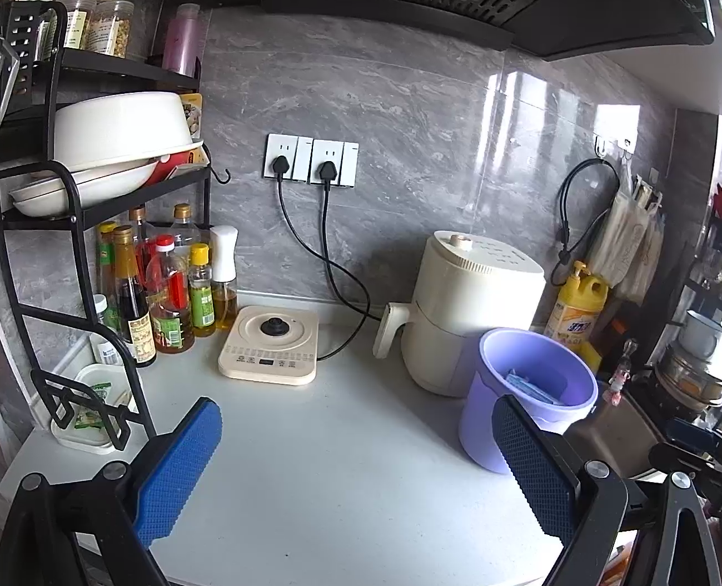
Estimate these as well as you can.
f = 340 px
[request] For this image, determine the depth of the surface at (492, 176).
a. 65 cm
b. 35 cm
c. 123 cm
d. 18 cm
[reply] a. 65 cm
[request] How far is the surface at (488, 355) to the surface at (492, 176)?
a. 18 cm
b. 9 cm
c. 38 cm
[reply] c. 38 cm
[request] Assess if the surface at (215, 273) is at a larger distance from the camera than the surface at (476, 430).
a. No
b. Yes
[reply] b. Yes
[request] From the camera's point of view, how much farther is the surface at (305, 216) than the surface at (488, 355)?
a. 8 cm
b. 17 cm
c. 33 cm
[reply] b. 17 cm
[request] How far into the scene is the surface at (499, 289), counting from the camera?
a. 24 cm
b. 11 cm
c. 50 cm
[reply] c. 50 cm
[request] Estimate the distance from the camera to the surface at (180, 374).
a. 53 cm
b. 86 cm
[reply] a. 53 cm
